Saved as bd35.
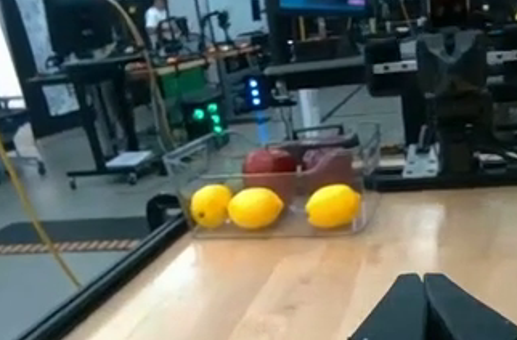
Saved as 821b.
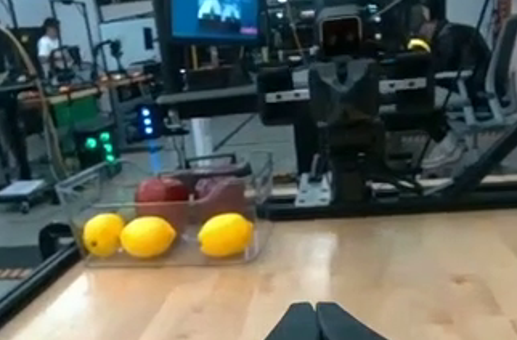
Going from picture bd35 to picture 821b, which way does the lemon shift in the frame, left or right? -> Left
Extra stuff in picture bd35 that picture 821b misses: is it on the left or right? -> Left
